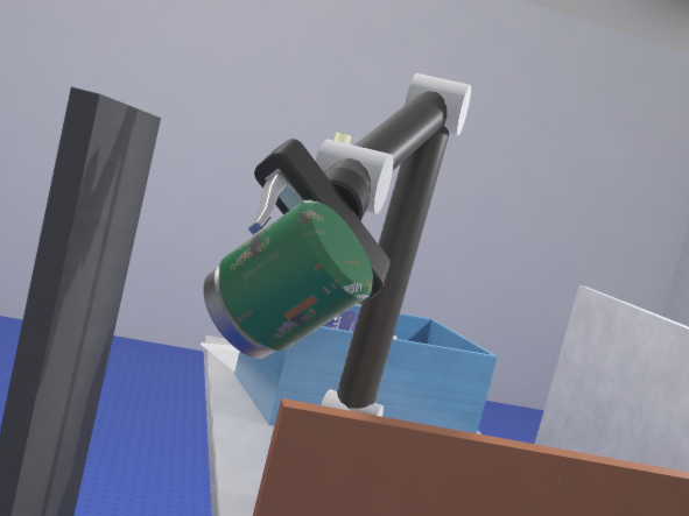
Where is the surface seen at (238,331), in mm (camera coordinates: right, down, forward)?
(-75, 52, 584)

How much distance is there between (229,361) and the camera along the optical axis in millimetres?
1638

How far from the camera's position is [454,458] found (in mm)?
679

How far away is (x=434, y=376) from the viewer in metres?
1.41

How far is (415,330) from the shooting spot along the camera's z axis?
1666 mm

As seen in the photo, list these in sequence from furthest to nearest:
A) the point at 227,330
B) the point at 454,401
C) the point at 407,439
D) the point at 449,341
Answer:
the point at 449,341, the point at 454,401, the point at 407,439, the point at 227,330

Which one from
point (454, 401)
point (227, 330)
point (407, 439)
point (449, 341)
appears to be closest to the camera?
point (227, 330)

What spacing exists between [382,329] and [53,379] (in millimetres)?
431

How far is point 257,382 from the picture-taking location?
1.42m

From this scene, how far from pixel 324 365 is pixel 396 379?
0.435 feet

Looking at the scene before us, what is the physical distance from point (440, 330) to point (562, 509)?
93.2 cm

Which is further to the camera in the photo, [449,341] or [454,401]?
[449,341]

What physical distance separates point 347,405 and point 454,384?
1.468 ft

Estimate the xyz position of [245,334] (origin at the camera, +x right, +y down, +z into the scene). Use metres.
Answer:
(-0.070, 0.054, 0.587)

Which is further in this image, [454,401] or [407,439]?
[454,401]

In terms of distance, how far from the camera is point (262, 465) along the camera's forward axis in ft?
3.76

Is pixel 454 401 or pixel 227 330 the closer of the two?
pixel 227 330

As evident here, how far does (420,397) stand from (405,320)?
274mm

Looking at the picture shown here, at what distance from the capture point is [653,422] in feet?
5.15

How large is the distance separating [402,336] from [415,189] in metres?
0.68

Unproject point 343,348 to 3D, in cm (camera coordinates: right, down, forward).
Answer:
(-0.2, 14.7, 133.9)

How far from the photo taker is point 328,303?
22.36 inches

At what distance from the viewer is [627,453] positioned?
1627 millimetres
